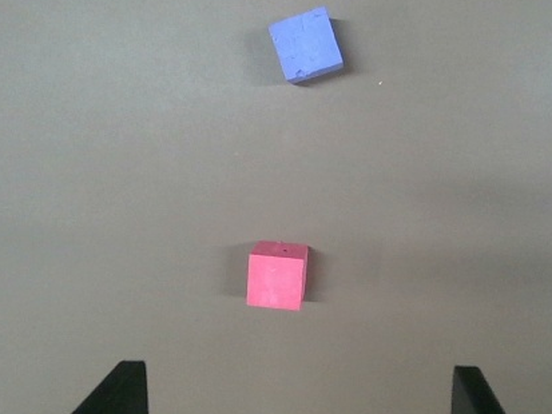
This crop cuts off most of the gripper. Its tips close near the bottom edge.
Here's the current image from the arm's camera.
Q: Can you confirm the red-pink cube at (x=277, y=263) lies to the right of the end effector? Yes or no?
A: No.
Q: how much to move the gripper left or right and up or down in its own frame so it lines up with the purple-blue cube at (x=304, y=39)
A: It's 2.0 cm to the left and 19.2 cm up.
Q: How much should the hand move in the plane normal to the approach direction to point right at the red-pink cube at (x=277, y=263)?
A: To center the red-pink cube at (x=277, y=263) on the tool axis, the gripper moves 5.0 cm to the left and 4.2 cm down.
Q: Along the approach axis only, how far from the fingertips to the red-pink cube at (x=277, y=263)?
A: 39.3 cm in the pointing direction.
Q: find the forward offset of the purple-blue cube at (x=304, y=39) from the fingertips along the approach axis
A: Around 37.6 cm to go.
